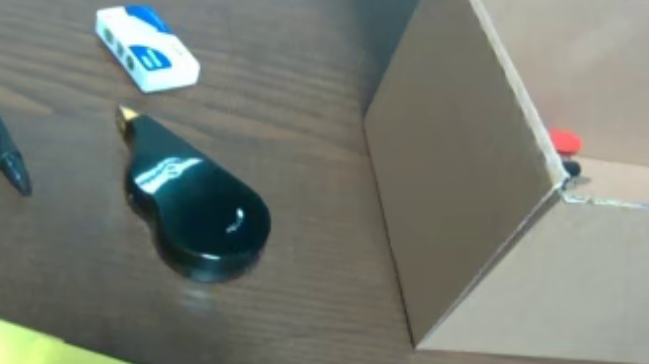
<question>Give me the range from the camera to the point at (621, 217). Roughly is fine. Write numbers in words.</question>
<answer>twenty-one centimetres</answer>
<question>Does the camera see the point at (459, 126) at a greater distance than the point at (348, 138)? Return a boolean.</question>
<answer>false</answer>
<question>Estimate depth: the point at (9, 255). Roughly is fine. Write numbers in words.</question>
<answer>twenty-three centimetres</answer>
